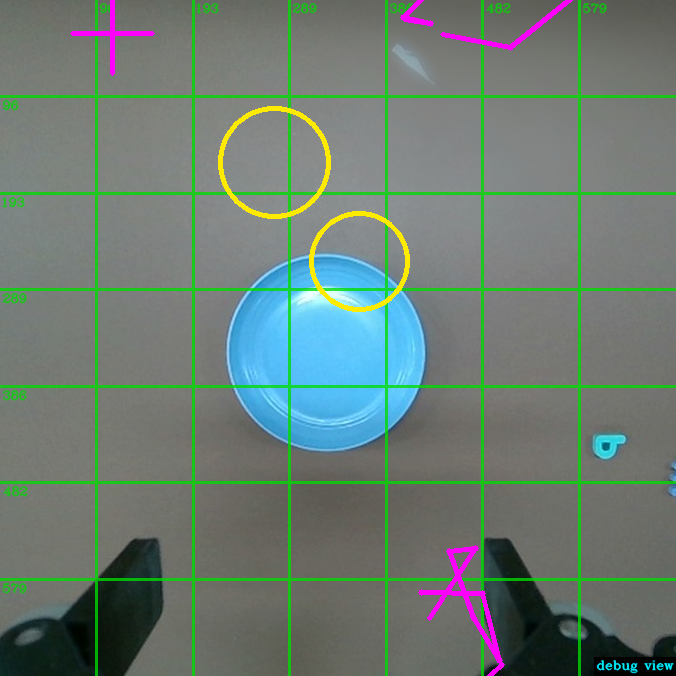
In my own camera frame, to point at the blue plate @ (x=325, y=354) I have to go up.
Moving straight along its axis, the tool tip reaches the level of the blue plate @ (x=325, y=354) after 15.8 in.
